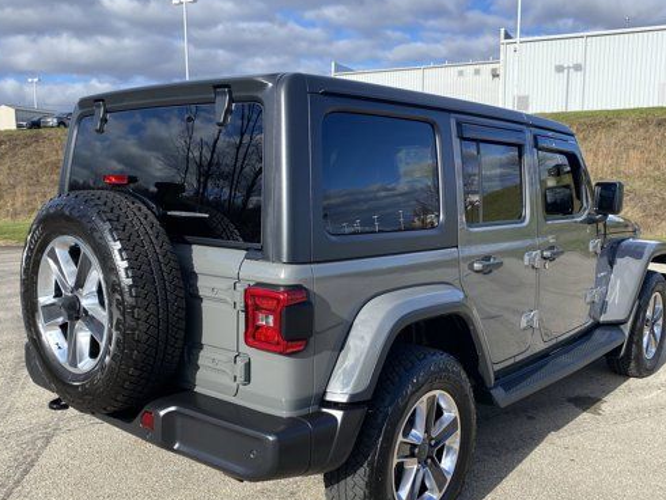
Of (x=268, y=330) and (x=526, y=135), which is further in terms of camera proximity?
(x=526, y=135)

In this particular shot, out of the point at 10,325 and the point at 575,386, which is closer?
the point at 575,386

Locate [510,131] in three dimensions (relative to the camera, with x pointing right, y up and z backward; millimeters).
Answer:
(997, 668, -3864)

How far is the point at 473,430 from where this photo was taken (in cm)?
320

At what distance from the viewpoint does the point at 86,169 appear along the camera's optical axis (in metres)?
3.51

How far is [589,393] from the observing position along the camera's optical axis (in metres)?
5.07

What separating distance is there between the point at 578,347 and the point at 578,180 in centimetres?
115

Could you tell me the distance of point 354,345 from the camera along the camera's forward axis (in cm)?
266

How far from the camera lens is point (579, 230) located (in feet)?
14.9

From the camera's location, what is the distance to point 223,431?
8.24 ft

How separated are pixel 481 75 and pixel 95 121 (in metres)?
47.6

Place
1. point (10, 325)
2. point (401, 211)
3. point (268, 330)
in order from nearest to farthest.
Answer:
point (268, 330), point (401, 211), point (10, 325)

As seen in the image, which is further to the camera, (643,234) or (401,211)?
(643,234)

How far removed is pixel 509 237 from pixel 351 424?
5.23 ft

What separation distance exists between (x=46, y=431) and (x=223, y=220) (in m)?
2.27

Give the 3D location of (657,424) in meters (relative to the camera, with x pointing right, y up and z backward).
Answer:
(2.12, -1.14, -4.42)

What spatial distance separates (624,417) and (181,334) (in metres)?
3.27

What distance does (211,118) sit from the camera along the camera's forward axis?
284cm

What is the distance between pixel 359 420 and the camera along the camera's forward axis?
2.63 meters

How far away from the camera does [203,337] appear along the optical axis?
276cm

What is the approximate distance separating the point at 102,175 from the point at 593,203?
3.33 m

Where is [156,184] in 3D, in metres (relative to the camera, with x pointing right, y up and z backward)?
(-0.79, 0.29, -3.06)

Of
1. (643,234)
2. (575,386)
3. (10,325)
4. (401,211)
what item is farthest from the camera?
(643,234)
